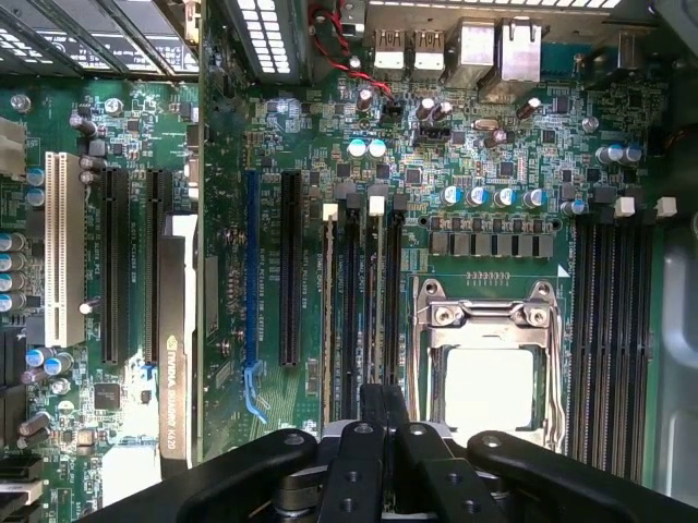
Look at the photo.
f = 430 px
distance from camera to the bare processor socket at (491, 377) - 20 centimetres
distance from camera to the spot at (256, 151) - 20 centimetres
distance from camera to the spot at (428, 165) - 21 centimetres
distance from camera to the green main board at (524, 141) - 21 centimetres
distance from camera to the spot at (538, 476) - 9 centimetres
distance from camera to the white latches at (376, 204) - 19 centimetres
deeper object, the spot at (176, 28) vs the spot at (272, 397) - the spot at (272, 397)
